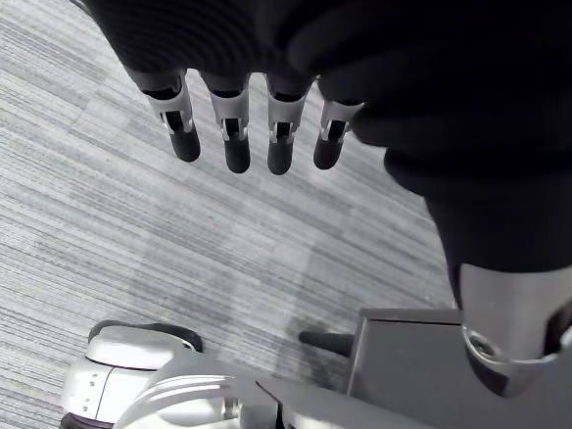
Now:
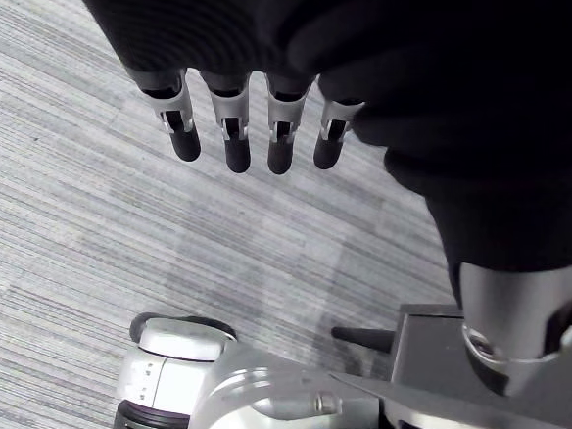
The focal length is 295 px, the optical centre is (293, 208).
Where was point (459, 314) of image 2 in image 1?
[416, 319]
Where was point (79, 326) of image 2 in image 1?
[34, 335]
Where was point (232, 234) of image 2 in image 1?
[200, 239]
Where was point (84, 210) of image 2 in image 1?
[42, 213]
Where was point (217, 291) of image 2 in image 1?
[184, 297]
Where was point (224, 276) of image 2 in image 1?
[191, 282]
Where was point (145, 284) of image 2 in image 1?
[106, 291]
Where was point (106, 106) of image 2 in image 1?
[68, 105]
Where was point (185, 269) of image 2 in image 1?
[150, 275]
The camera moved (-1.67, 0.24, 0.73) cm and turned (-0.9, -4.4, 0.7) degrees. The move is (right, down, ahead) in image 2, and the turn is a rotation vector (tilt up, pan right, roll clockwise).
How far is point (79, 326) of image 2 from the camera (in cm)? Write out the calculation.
Match in image 1: (34, 335)
Lens distortion: small
Without the rotation = (34, 335) rotated by (0.9, 4.4, -0.7) degrees = (75, 325)
Disparity in x = 75 − 79 = -4 px, too small to triangulate
Depth by eye ≈ 50.9 cm
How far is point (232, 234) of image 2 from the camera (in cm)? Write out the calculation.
Match in image 1: (200, 239)
Lens distortion: small
Without the rotation = (200, 239) rotated by (0.9, 4.4, -0.7) degrees = (225, 235)
Disparity in x = 225 − 232 = -7 px, too small to triangulate
Depth by eye ≈ 61.8 cm
